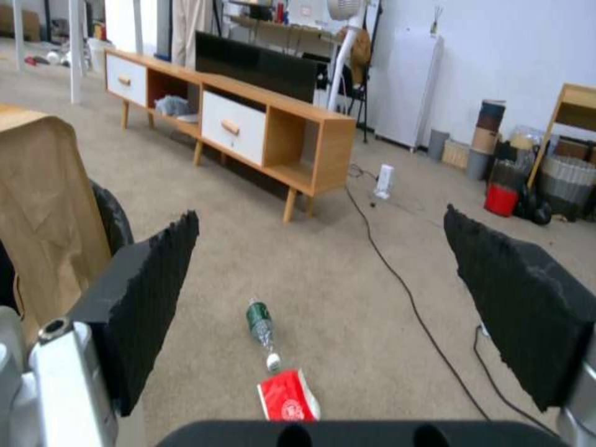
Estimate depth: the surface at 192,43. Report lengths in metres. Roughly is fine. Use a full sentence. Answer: The surface at 192,43 appears at a camera distance of 2.4 meters.
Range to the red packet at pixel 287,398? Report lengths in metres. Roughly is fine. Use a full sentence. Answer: Measured from the camera, the red packet at pixel 287,398 is 0.6 meters away.
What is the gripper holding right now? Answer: Nothing, it's empty.
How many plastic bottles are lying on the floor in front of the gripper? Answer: There is one plastic bottle lying on the floor.
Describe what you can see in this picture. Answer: An open gripper faces a room with a beige floor, where a bottle and a red and white packet lie in front of a low wooden cabinet, with a white fan, bins and other items further back.
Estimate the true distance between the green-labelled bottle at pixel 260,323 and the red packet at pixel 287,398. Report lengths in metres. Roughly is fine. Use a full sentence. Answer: From the green-labelled bottle at pixel 260,323 to the red packet at pixel 287,398 it is 0.2 meters.
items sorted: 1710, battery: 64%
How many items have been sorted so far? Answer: So far, 1710 items have been sorted.
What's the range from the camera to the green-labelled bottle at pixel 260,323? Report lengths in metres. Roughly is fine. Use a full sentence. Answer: Measured from the camera, the green-labelled bottle at pixel 260,323 is 0.8 meters away.
